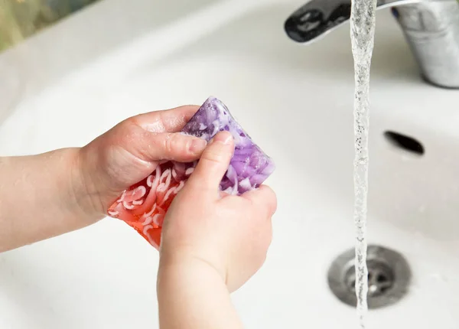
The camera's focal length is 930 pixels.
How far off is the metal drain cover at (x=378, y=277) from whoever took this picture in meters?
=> 0.726
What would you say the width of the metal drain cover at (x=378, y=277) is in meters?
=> 0.064
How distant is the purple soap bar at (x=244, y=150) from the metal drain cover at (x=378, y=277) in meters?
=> 0.225
